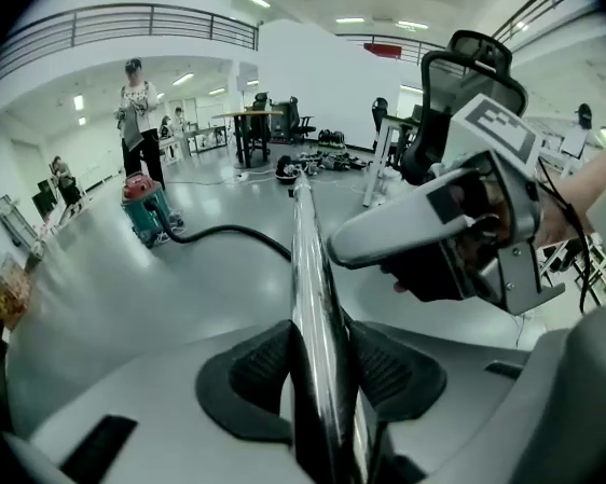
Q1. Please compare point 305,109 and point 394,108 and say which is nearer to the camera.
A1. Point 394,108

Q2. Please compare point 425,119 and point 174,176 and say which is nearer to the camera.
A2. Point 425,119

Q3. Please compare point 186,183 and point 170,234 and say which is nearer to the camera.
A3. Point 170,234

